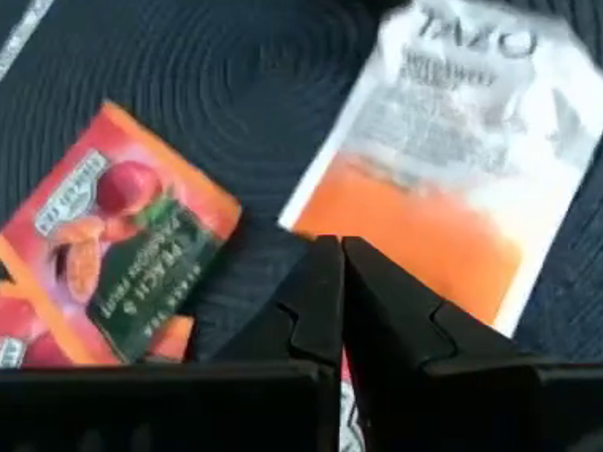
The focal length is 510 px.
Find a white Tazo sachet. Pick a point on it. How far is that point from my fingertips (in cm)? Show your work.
Where the fingertips would meet: pixel (346, 256), depth ≈ 10.9 cm
White Tazo sachet: pixel (445, 173), depth ≈ 12.6 cm
Ahead = object depth - fingertip depth = 12.6 - 10.9 = 1.7 cm
Right of the fingertips ≈ 2.6 cm
Down from the fingertips ≈ -1.7 cm
Total distance = sqrt(ahead^2 + right^2 + down^2) = sqrt(1.7^2 + 2.6^2 + (-1.7)^2) = 3.5 cm
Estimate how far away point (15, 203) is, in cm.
18.0
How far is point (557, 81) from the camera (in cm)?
12.7
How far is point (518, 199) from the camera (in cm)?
12.0
